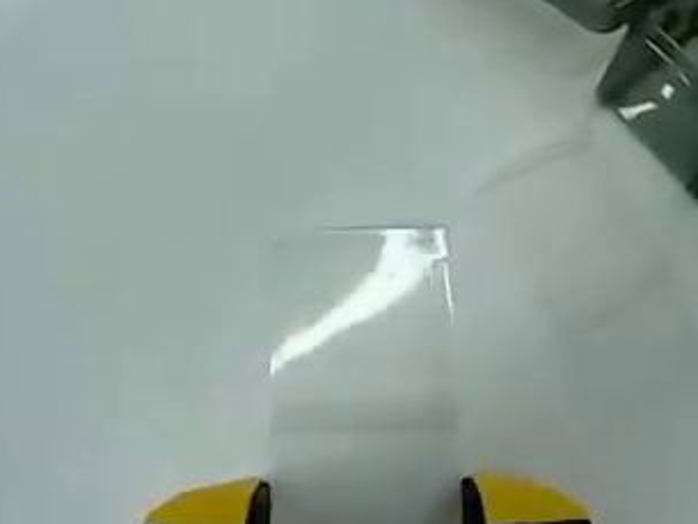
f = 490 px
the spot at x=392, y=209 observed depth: 6 inches.
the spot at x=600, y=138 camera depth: 6 inches.
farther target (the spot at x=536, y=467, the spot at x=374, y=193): The spot at x=374, y=193.
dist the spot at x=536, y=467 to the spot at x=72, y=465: 6 inches.
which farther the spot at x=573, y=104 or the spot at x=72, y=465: The spot at x=573, y=104.
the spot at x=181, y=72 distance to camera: 7 inches.
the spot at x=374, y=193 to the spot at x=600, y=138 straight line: 3 inches.
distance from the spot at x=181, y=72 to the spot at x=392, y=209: 4 inches.
